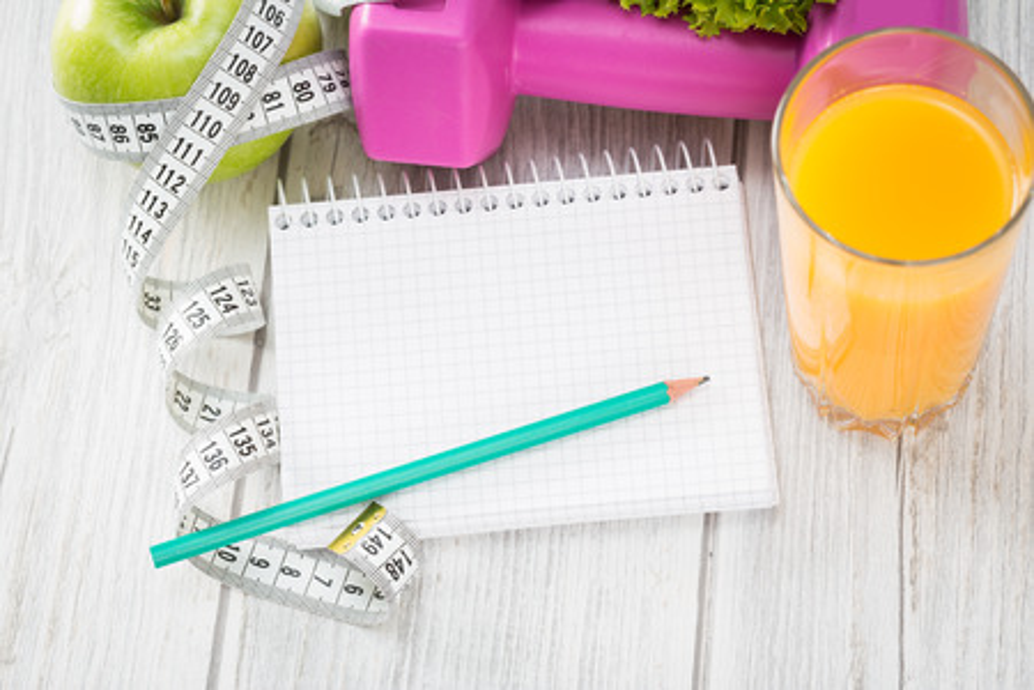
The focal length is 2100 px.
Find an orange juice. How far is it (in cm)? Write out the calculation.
Location: (894, 247)
Endpoints: (876, 419), (911, 86)
Size in pixels = sqrt((911 - 876)**2 + (419 - 86)**2) = 335 px
True size ~ 9.1 cm
Distance from the camera = focal length * true size / size in pixels = 2100 * 9.1 / 335 = 57.0 cm
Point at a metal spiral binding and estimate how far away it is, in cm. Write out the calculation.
Location: (518, 196)
Endpoints: (274, 219), (720, 173)
Size in pixels = sqrt((720 - 274)**2 + (219 - 173)**2) = 448 px
True size ~ 14.0 cm
Distance from the camera = focal length * true size / size in pixels = 2100 * 14.0 / 448 = 65.6 cm
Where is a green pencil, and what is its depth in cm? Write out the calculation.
Location: (419, 470)
Endpoints: (152, 557), (704, 378)
Size in pixels = sqrt((704 - 152)**2 + (557 - 378)**2) = 580 px
True size ~ 17.2 cm
Distance from the camera = focal length * true size / size in pixels = 2100 * 17.2 / 580 = 62.3 cm
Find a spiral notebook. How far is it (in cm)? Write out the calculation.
Location: (522, 346)
Endpoints: (279, 346), (757, 350)
Size in pixels = sqrt((757 - 279)**2 + (350 - 346)**2) = 478 px
True size ~ 14.6 cm
Distance from the camera = focal length * true size / size in pixels = 2100 * 14.6 / 478 = 64.1 cm
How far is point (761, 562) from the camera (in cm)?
62.5
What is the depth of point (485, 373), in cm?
63.7
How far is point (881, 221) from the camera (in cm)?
56.5
